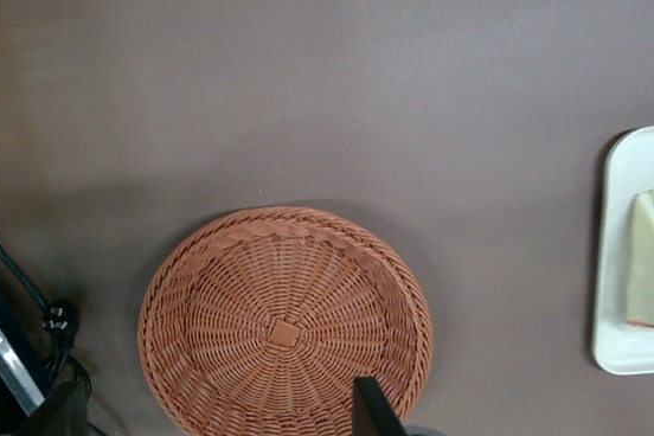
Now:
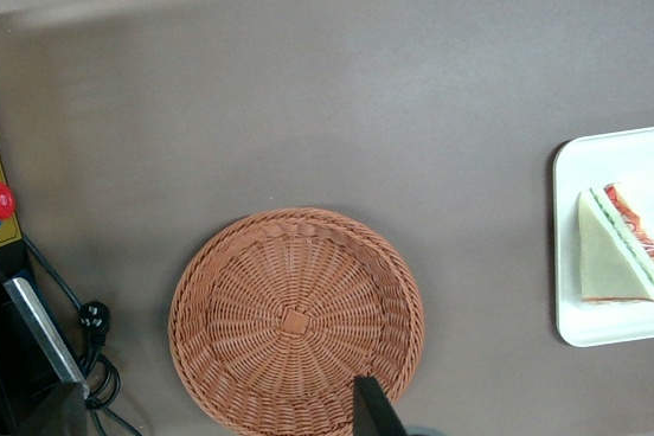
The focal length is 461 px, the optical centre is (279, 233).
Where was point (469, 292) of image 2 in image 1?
[490, 306]
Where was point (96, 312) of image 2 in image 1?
[61, 313]
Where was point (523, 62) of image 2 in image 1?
[579, 29]
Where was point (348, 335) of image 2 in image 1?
[345, 350]
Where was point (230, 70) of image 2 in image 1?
[212, 35]
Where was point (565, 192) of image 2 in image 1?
[619, 193]
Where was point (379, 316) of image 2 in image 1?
[382, 330]
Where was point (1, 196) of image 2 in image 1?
out of view
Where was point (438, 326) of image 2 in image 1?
[451, 343]
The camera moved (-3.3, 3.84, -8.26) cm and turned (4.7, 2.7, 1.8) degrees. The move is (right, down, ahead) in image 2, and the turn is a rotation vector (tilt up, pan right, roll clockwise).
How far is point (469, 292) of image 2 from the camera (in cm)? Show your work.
In image 1: (490, 306)
Lens distortion: small
With the camera's turn undone = (490, 306) rotated by (-4.7, -2.7, -1.8) degrees = (470, 337)
Parallax in y = 337 - 292 = 45 px
Pixels from centre = 337 - 233 = 104 px
Depth = (focal length · move down - pixels from centre · move ahead) / parallax = (461 · 3.84 - 104 · (-8.26)) / 45 = (1770.24 - (-859.04)) / 45 = 2629.28 / 45 = 58.4 cm
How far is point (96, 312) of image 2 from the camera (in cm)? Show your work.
In image 1: (61, 313)
Lens distortion: small
With the camera's turn undone = (61, 313) rotated by (-4.7, -2.7, -1.8) degrees = (33, 363)
Parallax in x = 33 - 96 = -63 px
Pixels from centre = 33 - 279 = -246 px
Depth = (focal length · move right - pixels from centre · move ahead) / parallax = (461 · (-3.3) - (-246) · (-8.26)) / (-63) = (-1521.3 - 2031.96) / (-63) = -3553.26 / (-63) = 56.4 cm
